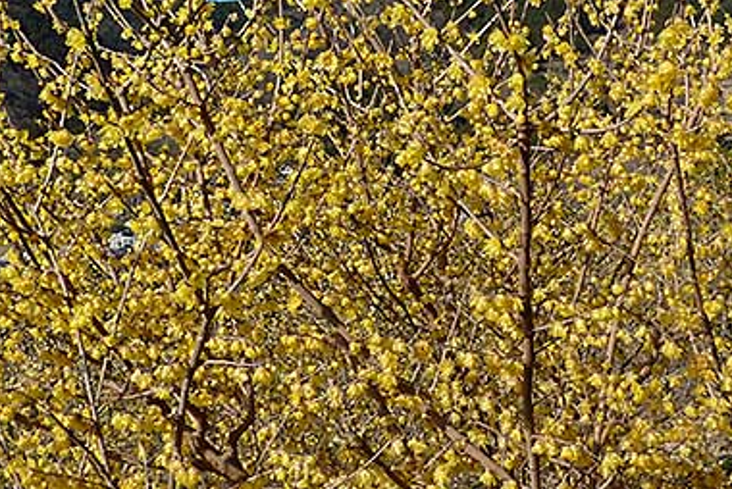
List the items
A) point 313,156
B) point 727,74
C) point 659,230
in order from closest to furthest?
point 727,74 < point 313,156 < point 659,230

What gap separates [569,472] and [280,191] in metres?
1.62

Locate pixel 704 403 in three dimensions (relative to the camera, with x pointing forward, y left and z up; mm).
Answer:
(2980, -1196, -567)

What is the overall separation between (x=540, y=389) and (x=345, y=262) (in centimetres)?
105

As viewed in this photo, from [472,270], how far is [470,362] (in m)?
1.13

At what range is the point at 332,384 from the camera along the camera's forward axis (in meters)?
3.26

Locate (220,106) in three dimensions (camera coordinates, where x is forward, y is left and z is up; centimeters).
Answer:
(369, 59, 57)

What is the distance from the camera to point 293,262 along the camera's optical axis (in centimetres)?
392

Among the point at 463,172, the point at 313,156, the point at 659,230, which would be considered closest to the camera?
the point at 463,172

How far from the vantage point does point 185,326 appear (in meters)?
3.14

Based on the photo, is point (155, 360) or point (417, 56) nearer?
point (155, 360)

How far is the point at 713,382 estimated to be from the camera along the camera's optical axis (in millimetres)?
2975

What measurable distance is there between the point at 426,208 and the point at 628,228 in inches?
35.5

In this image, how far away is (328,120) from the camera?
3756mm

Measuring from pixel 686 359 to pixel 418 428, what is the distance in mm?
1407

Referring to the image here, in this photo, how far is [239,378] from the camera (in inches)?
130

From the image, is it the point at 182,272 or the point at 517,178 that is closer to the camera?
the point at 517,178

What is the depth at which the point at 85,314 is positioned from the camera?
2956 millimetres

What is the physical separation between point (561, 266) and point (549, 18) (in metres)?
1.15

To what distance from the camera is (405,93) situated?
3.83m

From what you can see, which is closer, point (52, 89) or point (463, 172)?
point (463, 172)

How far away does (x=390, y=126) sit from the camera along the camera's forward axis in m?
4.00

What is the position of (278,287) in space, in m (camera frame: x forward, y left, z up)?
(3.93, 0.37, -0.18)
